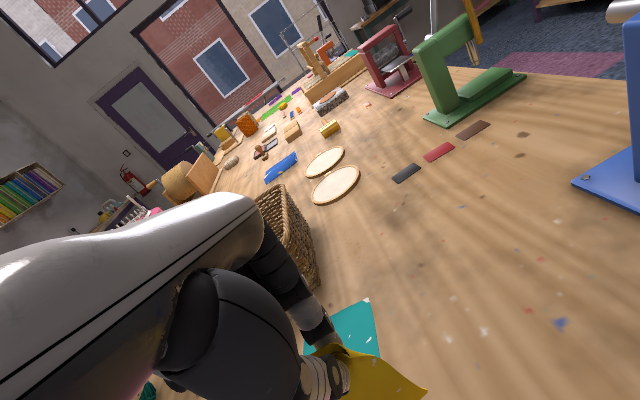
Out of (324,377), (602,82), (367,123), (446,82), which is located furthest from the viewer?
(367,123)

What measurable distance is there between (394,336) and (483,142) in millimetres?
406

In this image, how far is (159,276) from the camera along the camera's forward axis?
0.280 feet

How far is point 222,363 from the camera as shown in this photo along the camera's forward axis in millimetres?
94

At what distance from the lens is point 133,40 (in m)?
3.58

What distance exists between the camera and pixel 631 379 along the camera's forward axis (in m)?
0.24

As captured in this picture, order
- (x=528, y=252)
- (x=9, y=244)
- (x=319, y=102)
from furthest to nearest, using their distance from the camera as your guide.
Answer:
(x=9, y=244)
(x=319, y=102)
(x=528, y=252)

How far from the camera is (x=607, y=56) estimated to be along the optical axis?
187.0 cm

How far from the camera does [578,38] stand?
220.7 centimetres

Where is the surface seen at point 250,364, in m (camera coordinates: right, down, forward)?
(-0.024, 0.056, 0.100)

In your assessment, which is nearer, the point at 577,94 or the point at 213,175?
the point at 577,94

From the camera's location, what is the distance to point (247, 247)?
0.467ft

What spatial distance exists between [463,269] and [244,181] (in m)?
1.08

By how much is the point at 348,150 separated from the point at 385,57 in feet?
1.44

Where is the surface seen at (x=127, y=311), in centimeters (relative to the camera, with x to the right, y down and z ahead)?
(-4.9, 2.8, 7.4)

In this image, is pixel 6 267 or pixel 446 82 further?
pixel 446 82

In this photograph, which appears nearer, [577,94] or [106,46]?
[577,94]

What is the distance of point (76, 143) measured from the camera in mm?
4011

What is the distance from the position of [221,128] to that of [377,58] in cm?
181.5

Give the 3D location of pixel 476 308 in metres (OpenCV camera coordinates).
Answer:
(0.185, 0.128, 0.345)

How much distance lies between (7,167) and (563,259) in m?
4.78

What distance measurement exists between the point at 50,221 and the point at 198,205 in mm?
4403

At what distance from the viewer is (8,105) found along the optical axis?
369.7cm
